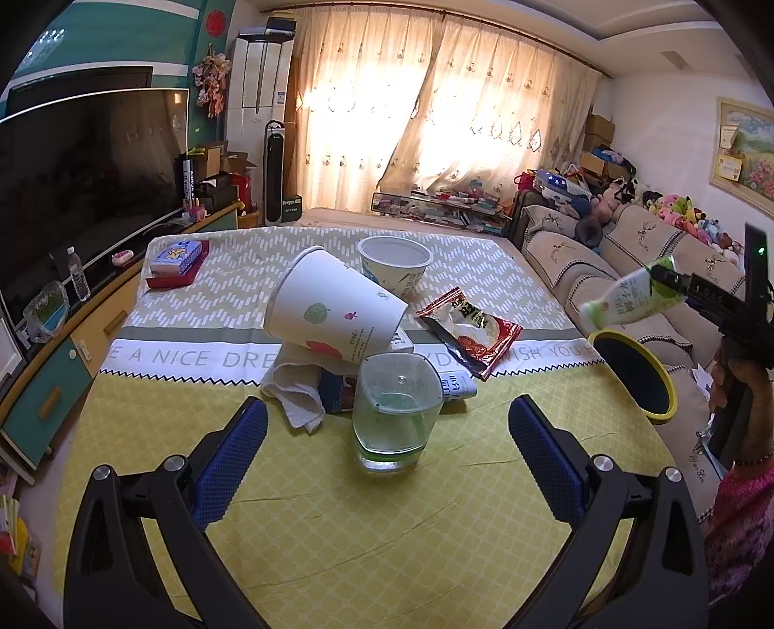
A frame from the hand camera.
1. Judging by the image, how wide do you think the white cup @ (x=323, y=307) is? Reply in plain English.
I'd say 8.5cm.
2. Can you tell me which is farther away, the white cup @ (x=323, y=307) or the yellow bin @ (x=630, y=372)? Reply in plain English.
The yellow bin, I'd say.
